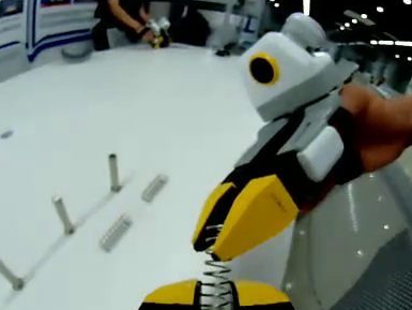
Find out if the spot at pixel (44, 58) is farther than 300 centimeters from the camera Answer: no
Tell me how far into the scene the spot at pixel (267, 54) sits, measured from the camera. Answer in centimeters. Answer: Approximately 15.4 centimeters.
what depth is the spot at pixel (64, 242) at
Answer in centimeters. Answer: Roughly 21.6 centimeters from the viewpoint.
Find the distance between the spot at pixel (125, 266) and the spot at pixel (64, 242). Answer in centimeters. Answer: roughly 8.3 centimeters
